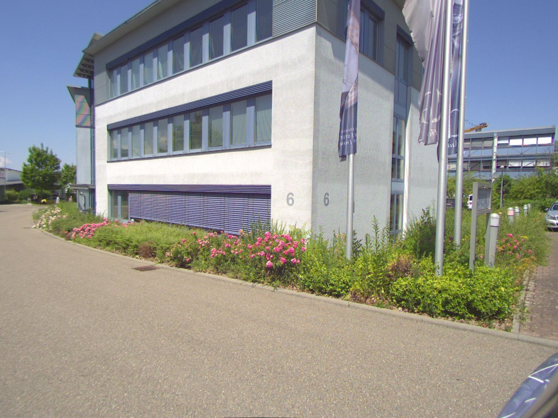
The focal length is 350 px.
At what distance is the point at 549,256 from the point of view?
27.4ft

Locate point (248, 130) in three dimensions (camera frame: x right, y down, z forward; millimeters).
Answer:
(-1074, -2613, 11906)

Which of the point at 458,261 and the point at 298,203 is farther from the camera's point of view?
the point at 298,203

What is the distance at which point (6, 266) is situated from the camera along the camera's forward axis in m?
7.54

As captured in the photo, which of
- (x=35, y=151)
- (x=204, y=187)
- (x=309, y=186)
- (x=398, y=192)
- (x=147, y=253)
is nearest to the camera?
(x=147, y=253)

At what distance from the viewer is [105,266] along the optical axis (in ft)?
25.2

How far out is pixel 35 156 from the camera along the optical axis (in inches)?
2108

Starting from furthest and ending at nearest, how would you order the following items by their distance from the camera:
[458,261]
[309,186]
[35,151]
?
[35,151], [309,186], [458,261]

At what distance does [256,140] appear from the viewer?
1184 cm

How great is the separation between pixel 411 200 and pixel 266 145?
8306mm

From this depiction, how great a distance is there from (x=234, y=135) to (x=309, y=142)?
11.5 feet

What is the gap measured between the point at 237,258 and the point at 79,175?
81.2 feet

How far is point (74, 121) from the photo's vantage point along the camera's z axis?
26.0 meters

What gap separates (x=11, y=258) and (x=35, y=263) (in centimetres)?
126

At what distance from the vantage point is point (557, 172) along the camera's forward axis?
3656 centimetres

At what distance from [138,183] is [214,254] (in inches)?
435

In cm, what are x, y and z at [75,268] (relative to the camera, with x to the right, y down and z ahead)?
(-453, 126, 748)

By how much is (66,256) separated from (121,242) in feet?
4.64

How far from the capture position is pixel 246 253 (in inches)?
267

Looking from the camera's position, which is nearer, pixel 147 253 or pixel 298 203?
pixel 147 253

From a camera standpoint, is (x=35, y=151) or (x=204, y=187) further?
(x=35, y=151)

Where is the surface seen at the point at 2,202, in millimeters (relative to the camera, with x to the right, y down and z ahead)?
(-44626, -1071, 53722)

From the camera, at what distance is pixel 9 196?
182 feet
